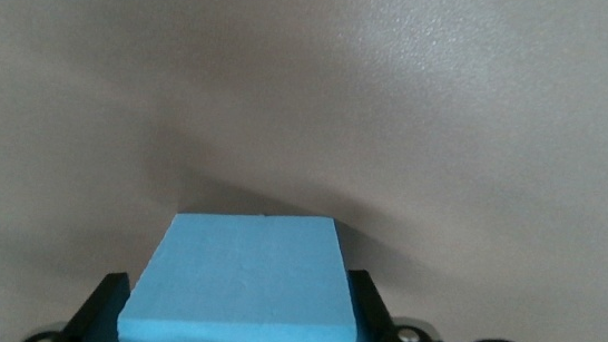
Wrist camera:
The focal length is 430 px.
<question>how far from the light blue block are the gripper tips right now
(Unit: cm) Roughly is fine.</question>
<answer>6</answer>
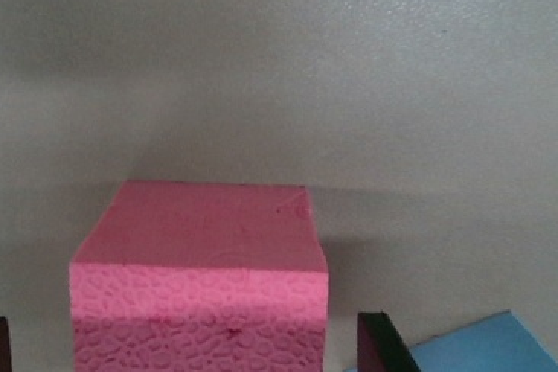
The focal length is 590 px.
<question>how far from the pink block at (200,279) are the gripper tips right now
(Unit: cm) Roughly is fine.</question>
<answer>4</answer>
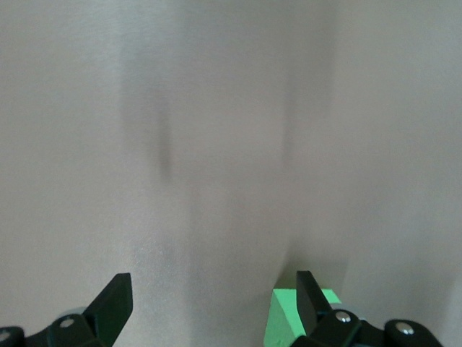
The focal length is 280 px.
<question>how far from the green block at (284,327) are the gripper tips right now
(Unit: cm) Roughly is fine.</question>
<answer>9</answer>
